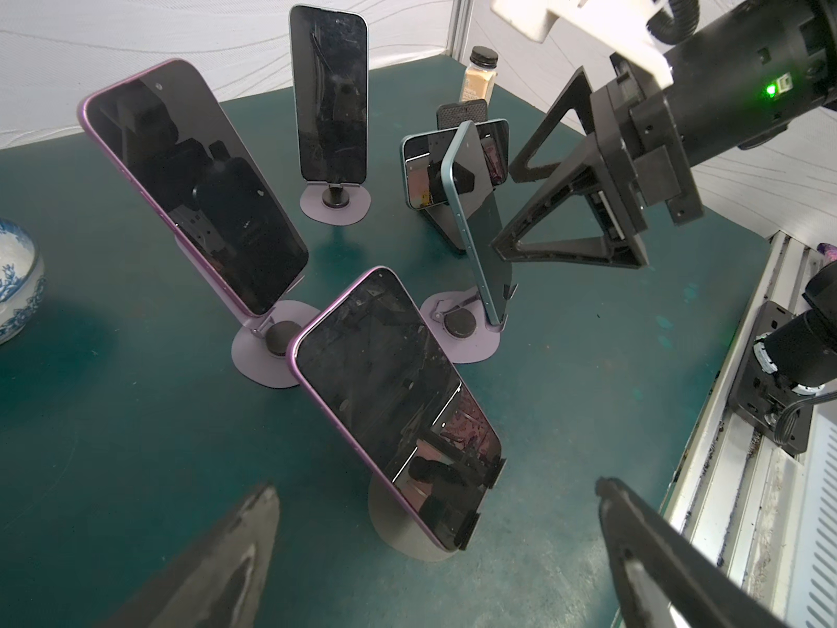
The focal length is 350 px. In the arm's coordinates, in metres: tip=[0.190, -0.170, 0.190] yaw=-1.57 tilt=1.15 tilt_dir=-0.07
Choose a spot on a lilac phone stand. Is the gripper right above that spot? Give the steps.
Lilac phone stand: pixel (399, 530)
Where the gripper would land: (387, 564)
Gap right in the picture ~ 0.007 m
Gap up in the picture ~ 0.019 m
Picture right, in the arm's axes = (cos(yaw), sin(yaw)) = (cos(-1.57), sin(-1.57)) = (0.001, -1.000)
Picture up, in the arm's axes = (-sin(yaw), cos(yaw)) = (1.000, 0.001)
Move = gap right * picture right + gap up * picture up = 0.007 * (0.001, -1.000) + 0.019 * (1.000, 0.001) = (0.019, -0.007) m
Target = tip + move = (0.190, -0.170) + (0.019, -0.007) = (0.209, -0.177) m
Distance to move = sqrt(0.019**2 + (-0.007)**2) = 0.02025 m
Lined up (within 0.02 m)? 0.02025 >= 0.02, so no
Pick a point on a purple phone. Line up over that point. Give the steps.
Purple phone: pixel (371, 365)
Where the gripper would land: (387, 564)
Gap right in the picture ~ -0.022 m
Gap up in the picture ~ 0.067 m
Picture right, in the arm's axes = (cos(yaw), sin(yaw)) = (cos(-1.57), sin(-1.57)) = (0.001, -1.000)
Picture up, in the arm's axes = (-sin(yaw), cos(yaw)) = (1.000, 0.001)
Move = gap right * picture right + gap up * picture up = -0.022 * (0.001, -1.000) + 0.067 * (1.000, 0.001) = (0.067, 0.022) m
Target = tip + move = (0.190, -0.170) + (0.067, 0.022) = (0.257, -0.148) m
Distance to move = sqrt(0.067**2 + 0.022**2) = 0.071 m
Lined up before the move (within 0.02 m)? 0.071 >= 0.02, so no
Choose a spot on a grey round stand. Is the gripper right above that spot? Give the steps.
Grey round stand: pixel (343, 216)
Where the gripper would land: (387, 564)
Gap right in the picture ~ -0.080 m
Gap up in the picture ~ 0.326 m
Picture right, in the arm's axes = (cos(yaw), sin(yaw)) = (cos(-1.57), sin(-1.57)) = (0.001, -1.000)
Picture up, in the arm's axes = (-sin(yaw), cos(yaw)) = (1.000, 0.001)
Move = gap right * picture right + gap up * picture up = -0.080 * (0.001, -1.000) + 0.326 * (1.000, 0.001) = (0.326, 0.080) m
Target = tip + move = (0.190, -0.170) + (0.326, 0.080) = (0.516, -0.090) m
Distance to move = sqrt(0.326**2 + 0.080**2) = 0.336 m
Lined up (within 0.02 m)? 0.336 >= 0.02, so no
